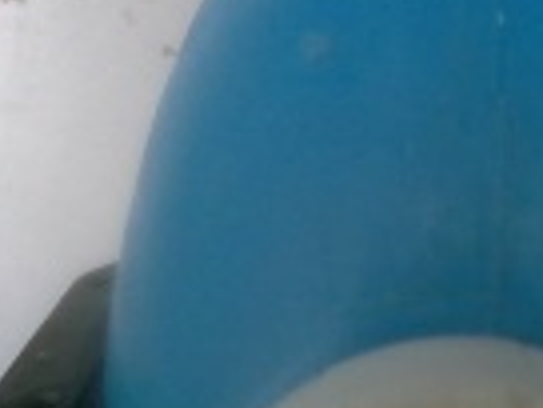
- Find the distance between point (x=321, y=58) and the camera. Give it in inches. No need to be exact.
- About 3 inches
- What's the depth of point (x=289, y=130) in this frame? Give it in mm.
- About 73 millimetres
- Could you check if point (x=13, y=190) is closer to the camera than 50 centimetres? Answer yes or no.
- Yes
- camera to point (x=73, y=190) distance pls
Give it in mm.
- About 366 millimetres
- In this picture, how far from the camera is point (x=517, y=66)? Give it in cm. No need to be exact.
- About 7 centimetres
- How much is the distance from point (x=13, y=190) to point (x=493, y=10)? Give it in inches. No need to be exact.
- About 13 inches
